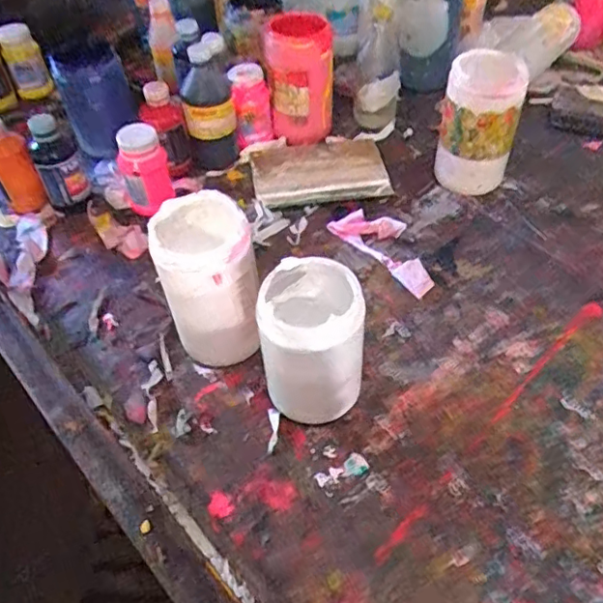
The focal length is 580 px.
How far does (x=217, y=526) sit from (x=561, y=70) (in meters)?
0.91

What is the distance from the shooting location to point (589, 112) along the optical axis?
89.2 centimetres

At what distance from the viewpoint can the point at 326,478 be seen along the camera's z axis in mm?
535

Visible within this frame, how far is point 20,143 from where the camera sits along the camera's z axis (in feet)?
2.45

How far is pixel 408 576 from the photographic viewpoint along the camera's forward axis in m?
0.48

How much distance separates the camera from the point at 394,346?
2.070 feet

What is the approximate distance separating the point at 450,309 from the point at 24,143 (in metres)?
0.57

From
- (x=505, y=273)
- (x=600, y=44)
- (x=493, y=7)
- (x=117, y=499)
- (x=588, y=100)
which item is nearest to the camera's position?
(x=117, y=499)

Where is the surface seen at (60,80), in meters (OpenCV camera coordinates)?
(-0.342, -0.313, 0.816)

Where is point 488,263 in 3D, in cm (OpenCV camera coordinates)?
(22.9, -4.7, 70.6)

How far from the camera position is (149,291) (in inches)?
27.15

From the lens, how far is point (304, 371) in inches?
19.40

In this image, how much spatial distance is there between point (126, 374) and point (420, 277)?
354 millimetres

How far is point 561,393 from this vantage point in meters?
0.58

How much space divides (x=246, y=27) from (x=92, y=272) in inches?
17.08

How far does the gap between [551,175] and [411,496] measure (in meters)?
0.52

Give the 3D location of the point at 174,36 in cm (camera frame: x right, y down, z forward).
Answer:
(-19.6, -41.0, 88.9)

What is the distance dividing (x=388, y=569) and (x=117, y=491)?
258mm

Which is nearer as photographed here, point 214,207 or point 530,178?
point 214,207

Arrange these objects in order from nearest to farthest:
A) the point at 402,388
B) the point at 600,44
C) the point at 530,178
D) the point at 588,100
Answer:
the point at 402,388
the point at 530,178
the point at 588,100
the point at 600,44

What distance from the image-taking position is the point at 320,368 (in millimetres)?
489

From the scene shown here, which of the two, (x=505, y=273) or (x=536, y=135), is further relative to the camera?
(x=536, y=135)

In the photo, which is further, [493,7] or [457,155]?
[493,7]
